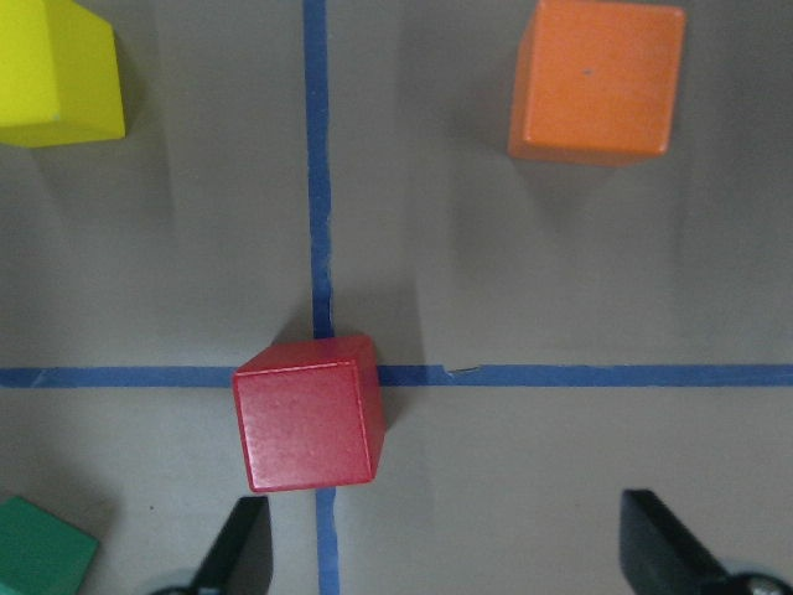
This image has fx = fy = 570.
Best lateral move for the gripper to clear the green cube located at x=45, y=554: right.
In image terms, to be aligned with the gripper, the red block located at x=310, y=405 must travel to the right.
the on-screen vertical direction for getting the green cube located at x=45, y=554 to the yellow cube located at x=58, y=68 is up
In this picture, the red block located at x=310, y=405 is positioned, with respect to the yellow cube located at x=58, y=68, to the right.
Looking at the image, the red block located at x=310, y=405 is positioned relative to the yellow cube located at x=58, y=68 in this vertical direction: down.
